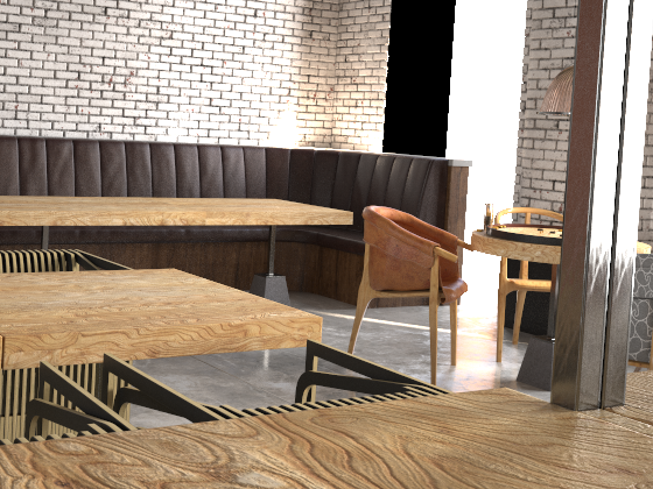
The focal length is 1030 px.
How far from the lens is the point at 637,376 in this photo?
1.39m

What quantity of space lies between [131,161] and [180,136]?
863 mm

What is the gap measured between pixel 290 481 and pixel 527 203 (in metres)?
6.61

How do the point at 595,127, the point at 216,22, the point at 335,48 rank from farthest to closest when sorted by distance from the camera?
the point at 335,48 > the point at 216,22 > the point at 595,127

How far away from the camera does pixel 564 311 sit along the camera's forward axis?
1198 mm

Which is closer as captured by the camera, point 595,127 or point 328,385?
point 595,127

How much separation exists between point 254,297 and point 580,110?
238 cm

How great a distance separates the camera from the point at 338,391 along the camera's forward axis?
17.5ft

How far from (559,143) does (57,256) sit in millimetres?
3821

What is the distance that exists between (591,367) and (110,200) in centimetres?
601

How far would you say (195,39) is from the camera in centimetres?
880

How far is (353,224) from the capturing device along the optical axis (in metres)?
8.60

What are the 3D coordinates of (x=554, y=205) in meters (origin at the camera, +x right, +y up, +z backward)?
(1.53, 0.27, -7.12)

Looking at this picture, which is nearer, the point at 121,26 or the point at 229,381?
the point at 229,381

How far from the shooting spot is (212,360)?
19.1ft

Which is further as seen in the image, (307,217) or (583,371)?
(307,217)

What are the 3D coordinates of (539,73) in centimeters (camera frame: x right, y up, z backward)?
(146, 118, -719)

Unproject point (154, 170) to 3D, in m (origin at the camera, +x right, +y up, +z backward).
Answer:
(-1.38, 0.59, -8.18)

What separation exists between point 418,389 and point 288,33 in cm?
717

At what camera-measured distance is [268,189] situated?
346 inches

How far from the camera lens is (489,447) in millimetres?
1028

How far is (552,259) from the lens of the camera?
5.32 m

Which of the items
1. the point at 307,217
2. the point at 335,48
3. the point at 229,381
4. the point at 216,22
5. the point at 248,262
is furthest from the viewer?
the point at 335,48
